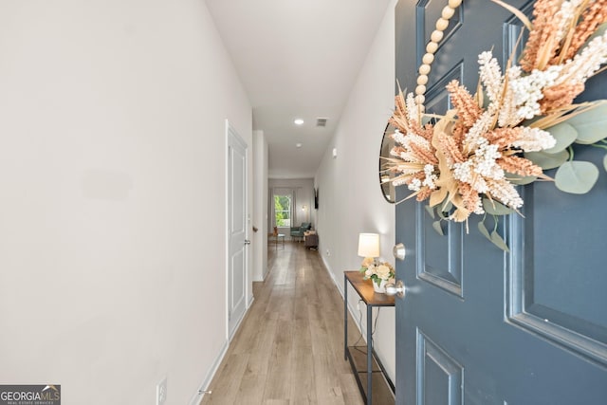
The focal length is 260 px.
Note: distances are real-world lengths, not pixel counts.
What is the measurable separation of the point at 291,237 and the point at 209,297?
9.69 meters

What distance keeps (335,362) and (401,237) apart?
1.76 metres

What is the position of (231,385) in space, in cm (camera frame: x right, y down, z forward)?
(-53, 135, 194)

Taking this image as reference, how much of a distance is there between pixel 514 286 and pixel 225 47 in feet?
9.00

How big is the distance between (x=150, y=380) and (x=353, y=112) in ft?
10.1

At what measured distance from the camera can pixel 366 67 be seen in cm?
258

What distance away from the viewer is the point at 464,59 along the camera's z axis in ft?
2.08

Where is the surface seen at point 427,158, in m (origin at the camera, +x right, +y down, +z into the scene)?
(0.29, -0.10, 0.62)

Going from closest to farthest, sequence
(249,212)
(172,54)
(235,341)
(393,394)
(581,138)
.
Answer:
(581,138)
(172,54)
(393,394)
(235,341)
(249,212)

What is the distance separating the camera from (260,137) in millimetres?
4738

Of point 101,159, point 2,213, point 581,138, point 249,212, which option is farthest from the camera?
point 249,212

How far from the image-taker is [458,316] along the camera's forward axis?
2.08ft

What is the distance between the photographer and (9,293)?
2.10 feet

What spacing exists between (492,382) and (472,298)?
0.16m

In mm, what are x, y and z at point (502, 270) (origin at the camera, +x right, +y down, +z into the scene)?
(390, 134, 514)

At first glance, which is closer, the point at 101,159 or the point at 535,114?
the point at 535,114

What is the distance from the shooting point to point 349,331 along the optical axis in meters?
2.77

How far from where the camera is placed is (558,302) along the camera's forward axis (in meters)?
0.42

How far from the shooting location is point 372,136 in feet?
7.93

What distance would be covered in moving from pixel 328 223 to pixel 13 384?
543cm

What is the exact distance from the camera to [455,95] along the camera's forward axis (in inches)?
20.7

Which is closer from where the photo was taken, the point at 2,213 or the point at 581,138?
the point at 581,138

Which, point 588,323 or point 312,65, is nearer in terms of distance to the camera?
point 588,323
